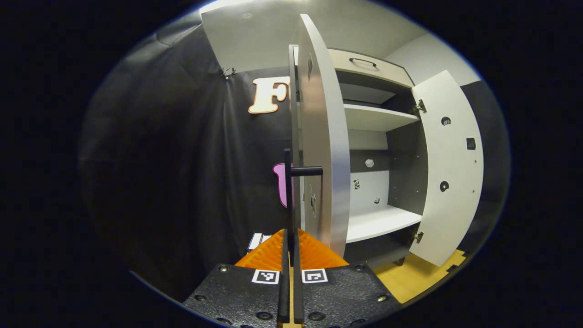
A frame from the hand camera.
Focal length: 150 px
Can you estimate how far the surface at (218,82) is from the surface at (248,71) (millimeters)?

About 264 millimeters.

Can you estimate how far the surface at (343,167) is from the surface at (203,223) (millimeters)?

About 650 millimeters.

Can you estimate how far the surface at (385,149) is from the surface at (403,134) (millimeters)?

About 161 millimeters.

